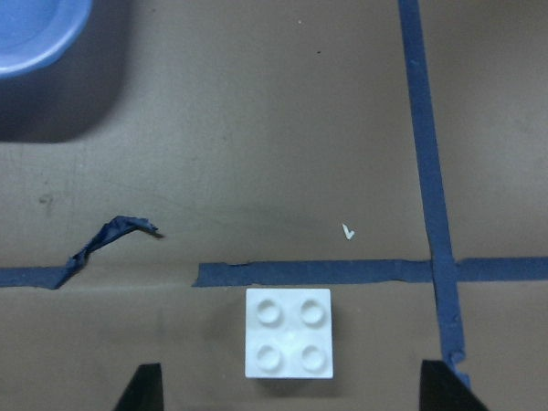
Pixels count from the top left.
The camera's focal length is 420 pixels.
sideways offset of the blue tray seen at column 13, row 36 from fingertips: 0.131 meters left
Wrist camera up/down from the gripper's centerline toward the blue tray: up
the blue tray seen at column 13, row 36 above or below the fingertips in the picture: above
